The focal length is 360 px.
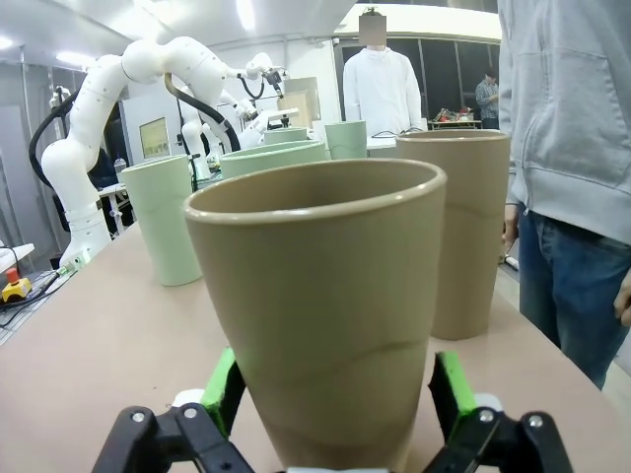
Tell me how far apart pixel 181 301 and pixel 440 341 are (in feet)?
1.007

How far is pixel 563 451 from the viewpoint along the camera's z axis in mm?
63

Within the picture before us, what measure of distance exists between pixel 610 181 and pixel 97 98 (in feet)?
3.629

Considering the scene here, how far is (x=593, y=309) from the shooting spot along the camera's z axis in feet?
1.285

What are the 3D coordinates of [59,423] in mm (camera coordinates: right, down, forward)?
(-215, 153, 230)

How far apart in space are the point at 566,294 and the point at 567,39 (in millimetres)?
366

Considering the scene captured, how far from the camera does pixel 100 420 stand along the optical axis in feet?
0.758

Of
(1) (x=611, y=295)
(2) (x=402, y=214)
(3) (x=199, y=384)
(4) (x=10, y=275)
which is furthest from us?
(4) (x=10, y=275)

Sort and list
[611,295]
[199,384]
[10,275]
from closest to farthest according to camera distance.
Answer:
1. [199,384]
2. [611,295]
3. [10,275]

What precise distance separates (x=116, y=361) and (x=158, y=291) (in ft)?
0.553

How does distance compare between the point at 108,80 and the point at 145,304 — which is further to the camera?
the point at 108,80

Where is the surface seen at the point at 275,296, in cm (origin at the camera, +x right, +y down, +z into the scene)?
(-0.7, 1.1, 7.6)

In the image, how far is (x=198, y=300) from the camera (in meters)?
0.411

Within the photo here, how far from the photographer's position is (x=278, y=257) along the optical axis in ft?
0.234

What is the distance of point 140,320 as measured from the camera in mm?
394

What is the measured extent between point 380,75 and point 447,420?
112.06 inches

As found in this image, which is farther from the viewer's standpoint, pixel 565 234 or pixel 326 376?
pixel 565 234

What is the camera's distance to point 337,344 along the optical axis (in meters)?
0.082

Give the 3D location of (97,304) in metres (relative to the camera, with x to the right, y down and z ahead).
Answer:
(-0.324, 0.090, 0.482)

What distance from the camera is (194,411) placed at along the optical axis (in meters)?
0.090

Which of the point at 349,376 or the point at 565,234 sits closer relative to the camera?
the point at 349,376

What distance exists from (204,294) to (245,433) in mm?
248

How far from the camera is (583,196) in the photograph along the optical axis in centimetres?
37.8
